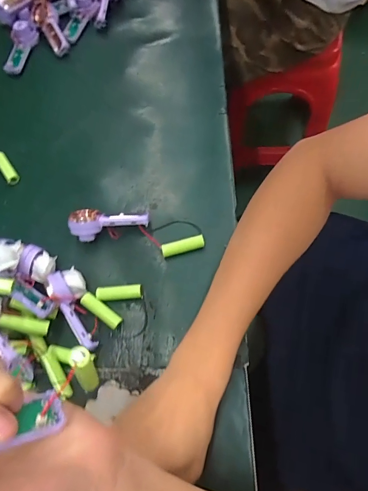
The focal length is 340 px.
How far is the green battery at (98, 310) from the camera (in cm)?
36.9
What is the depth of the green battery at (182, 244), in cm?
39.2
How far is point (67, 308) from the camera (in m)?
0.339
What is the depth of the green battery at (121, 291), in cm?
37.7
